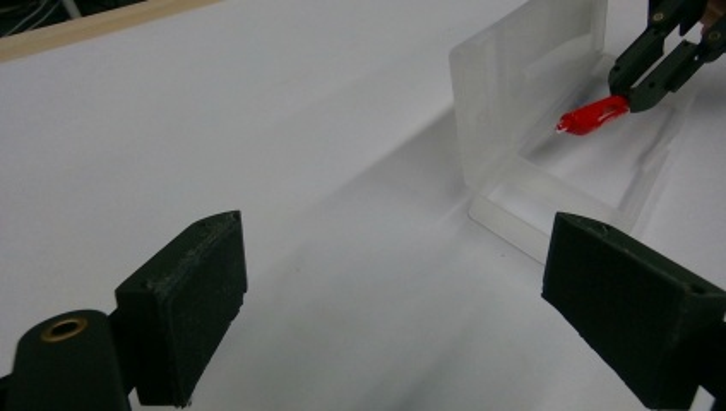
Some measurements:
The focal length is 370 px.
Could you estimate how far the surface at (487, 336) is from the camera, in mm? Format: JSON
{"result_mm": 166}
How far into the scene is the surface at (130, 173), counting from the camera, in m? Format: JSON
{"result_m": 0.218}
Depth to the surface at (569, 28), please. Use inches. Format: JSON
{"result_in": 10.0}
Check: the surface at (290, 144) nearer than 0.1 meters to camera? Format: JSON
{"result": false}
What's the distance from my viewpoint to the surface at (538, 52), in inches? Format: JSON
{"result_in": 8.9}
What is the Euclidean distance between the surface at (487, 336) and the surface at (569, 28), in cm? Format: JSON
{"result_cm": 22.0}
